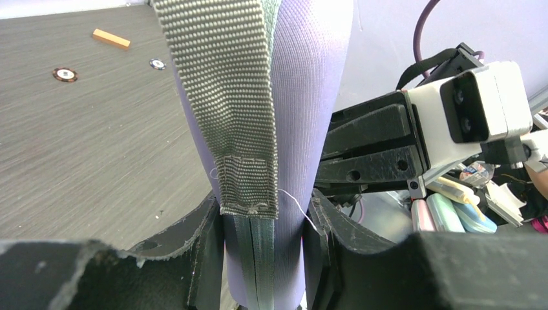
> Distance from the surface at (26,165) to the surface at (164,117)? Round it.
26cm.
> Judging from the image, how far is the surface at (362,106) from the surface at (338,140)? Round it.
3cm.
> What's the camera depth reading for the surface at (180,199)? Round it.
51cm.
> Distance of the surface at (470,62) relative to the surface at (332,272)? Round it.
24cm.
